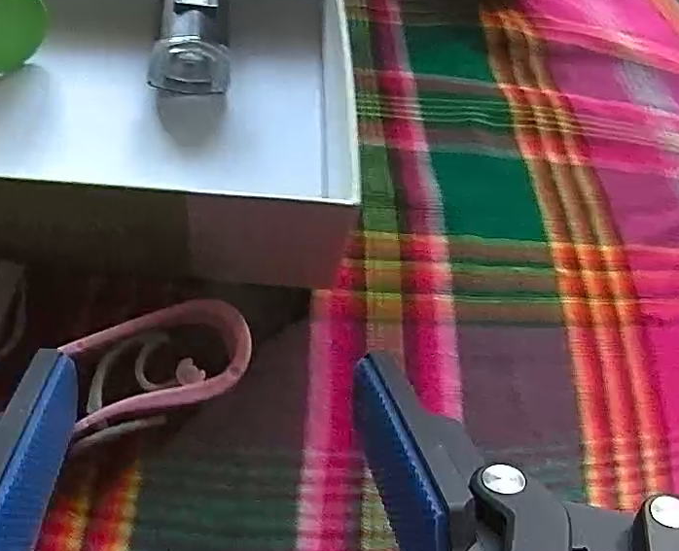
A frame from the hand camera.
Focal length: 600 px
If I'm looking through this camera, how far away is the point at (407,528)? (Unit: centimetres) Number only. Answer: 8.5
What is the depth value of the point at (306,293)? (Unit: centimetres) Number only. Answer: 15.8
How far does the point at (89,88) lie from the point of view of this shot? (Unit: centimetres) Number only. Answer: 18.4
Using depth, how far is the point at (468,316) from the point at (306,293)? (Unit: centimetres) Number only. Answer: 4.5
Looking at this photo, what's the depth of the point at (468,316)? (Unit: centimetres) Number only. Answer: 16.3
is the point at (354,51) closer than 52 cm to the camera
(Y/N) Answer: Y
